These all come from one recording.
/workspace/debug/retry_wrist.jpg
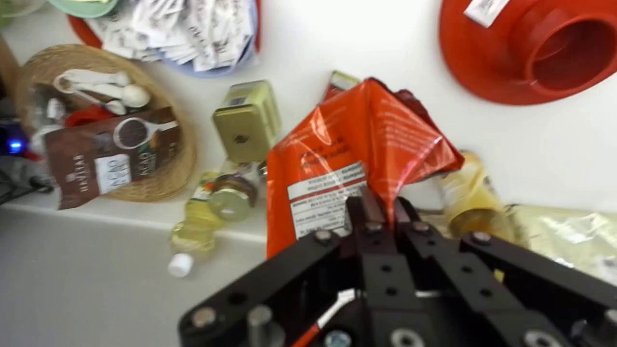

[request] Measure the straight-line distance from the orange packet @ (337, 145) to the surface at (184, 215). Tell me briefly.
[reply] 56.1 cm or so.
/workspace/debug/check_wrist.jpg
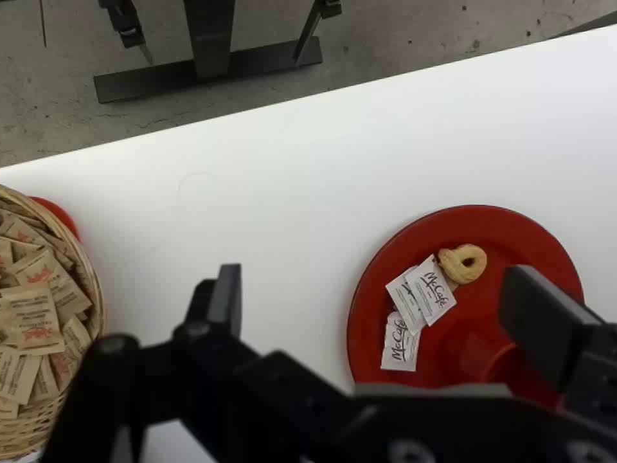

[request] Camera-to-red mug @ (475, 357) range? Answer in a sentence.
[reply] I'd say 46.1 cm.
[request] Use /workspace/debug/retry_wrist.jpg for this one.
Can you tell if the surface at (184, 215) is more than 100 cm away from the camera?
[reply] no
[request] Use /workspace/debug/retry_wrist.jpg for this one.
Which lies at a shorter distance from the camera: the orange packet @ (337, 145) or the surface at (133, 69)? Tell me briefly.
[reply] Looks like the orange packet @ (337, 145).
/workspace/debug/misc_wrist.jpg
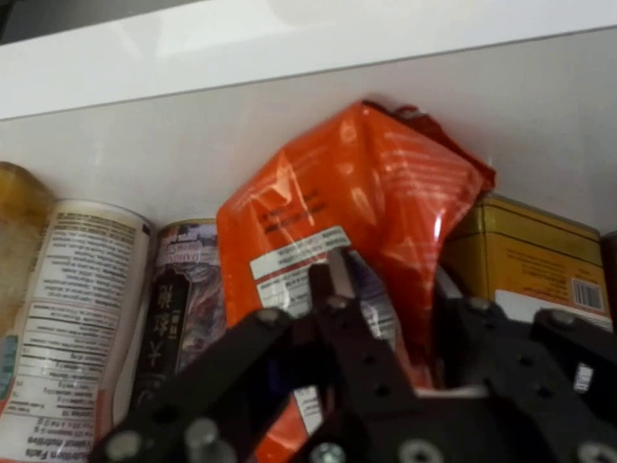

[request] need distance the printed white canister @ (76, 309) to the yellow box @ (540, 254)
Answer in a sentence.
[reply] It comes to 22.0 cm.
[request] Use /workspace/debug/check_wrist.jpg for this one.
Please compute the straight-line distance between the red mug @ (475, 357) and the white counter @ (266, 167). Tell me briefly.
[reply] Roughly 27.2 cm in a straight line.
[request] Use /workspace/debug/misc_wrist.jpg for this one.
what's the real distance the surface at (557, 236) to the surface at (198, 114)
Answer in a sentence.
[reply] I'd say 16.8 cm.
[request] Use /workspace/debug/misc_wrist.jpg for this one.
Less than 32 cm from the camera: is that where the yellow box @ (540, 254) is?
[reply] yes
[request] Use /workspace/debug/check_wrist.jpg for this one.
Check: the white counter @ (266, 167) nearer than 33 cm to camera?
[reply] no
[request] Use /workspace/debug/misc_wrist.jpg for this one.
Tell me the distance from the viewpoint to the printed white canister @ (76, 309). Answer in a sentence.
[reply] The camera is 22.9 cm from the printed white canister @ (76, 309).
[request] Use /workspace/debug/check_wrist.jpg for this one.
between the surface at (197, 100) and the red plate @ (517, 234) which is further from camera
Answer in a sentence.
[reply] The surface at (197, 100) is further.
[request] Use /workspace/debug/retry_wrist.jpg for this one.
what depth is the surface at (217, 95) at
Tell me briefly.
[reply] Maybe 57.4 cm.
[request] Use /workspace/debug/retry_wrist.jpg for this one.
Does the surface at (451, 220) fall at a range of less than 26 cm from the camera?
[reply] no
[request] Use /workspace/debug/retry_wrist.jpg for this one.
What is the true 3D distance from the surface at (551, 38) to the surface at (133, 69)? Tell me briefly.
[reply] approx 58.2 cm
